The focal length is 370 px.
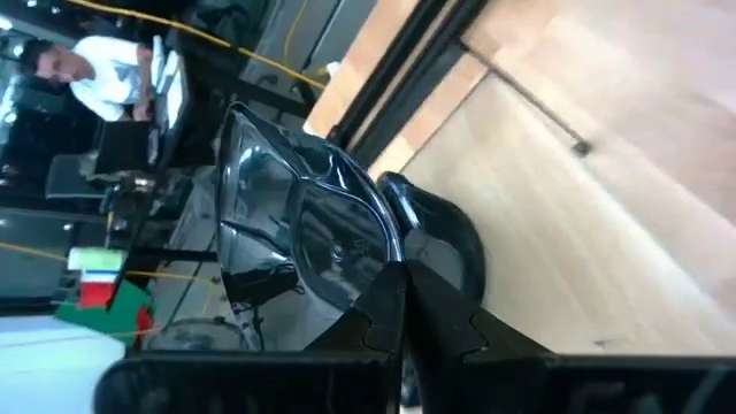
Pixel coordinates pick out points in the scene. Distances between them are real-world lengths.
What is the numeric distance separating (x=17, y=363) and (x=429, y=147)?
15.517ft

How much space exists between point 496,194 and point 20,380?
186.82 inches

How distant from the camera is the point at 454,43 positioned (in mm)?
404

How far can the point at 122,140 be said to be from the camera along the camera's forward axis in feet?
5.87

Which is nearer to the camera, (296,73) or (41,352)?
(296,73)

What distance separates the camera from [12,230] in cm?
307.7

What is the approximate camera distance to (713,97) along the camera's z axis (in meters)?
0.24

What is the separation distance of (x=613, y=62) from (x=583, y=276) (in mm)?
224

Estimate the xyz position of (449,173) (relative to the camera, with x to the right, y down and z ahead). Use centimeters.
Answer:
(4.2, -2.0, 20.2)

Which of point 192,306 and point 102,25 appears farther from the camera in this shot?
point 192,306

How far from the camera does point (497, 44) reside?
1.201ft

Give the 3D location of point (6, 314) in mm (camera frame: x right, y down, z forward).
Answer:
(-3494, 993, 3536)

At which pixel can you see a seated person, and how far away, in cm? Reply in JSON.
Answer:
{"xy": [93, 69], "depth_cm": 239.0}

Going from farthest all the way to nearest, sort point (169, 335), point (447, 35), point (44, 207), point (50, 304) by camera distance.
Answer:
1. point (50, 304)
2. point (44, 207)
3. point (169, 335)
4. point (447, 35)

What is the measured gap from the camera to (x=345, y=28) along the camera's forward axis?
86.14 inches

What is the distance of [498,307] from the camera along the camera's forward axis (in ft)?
0.55

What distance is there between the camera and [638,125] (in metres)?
0.27

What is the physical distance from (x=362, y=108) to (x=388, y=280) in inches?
16.66
